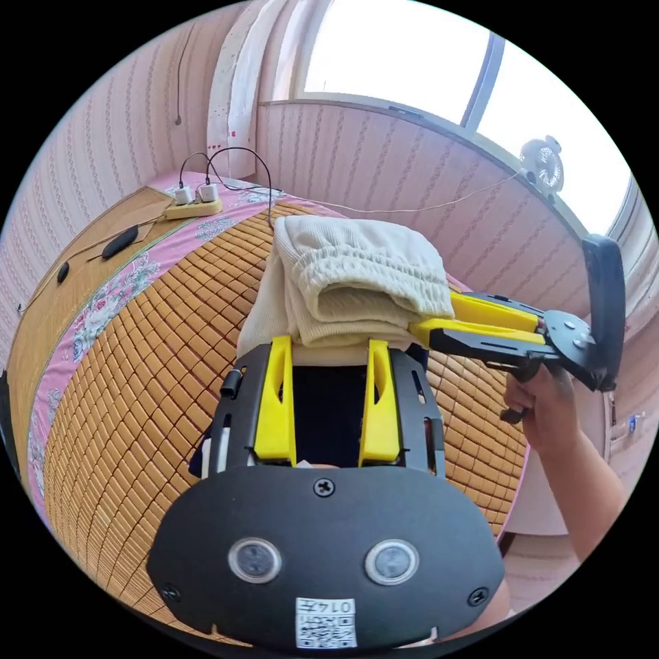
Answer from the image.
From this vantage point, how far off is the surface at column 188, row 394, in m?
0.171 m
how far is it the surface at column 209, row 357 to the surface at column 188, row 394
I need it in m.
0.049 m
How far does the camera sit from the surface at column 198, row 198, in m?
0.317 m
